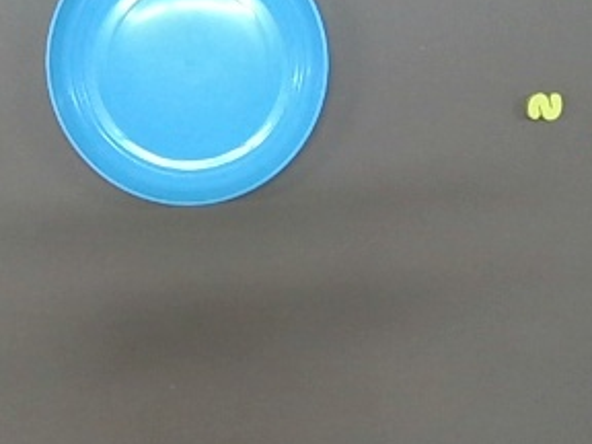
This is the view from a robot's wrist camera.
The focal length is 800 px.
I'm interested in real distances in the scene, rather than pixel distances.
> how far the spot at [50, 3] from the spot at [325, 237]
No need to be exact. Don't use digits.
twenty-seven centimetres
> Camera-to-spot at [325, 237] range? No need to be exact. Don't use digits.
sixty-one centimetres
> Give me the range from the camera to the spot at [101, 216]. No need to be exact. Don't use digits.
fifty-nine centimetres
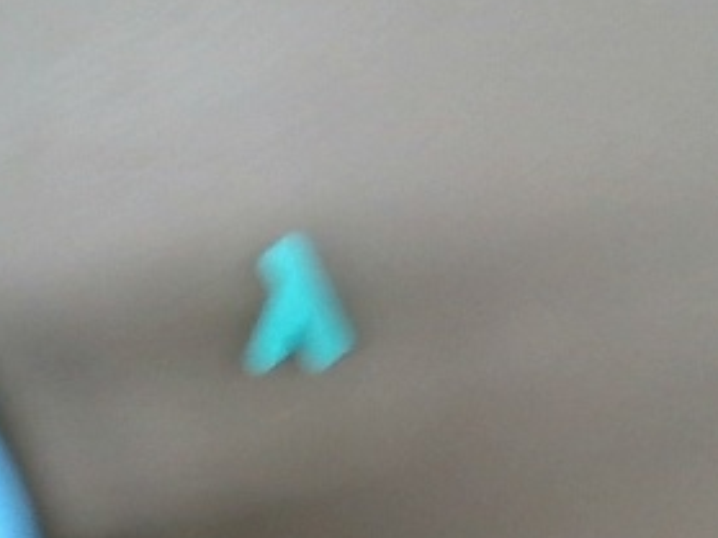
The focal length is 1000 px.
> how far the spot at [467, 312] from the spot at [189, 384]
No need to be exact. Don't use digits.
eight centimetres
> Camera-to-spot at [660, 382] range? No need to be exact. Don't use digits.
twenty-nine centimetres
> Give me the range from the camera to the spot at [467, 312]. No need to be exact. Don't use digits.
twenty-seven centimetres
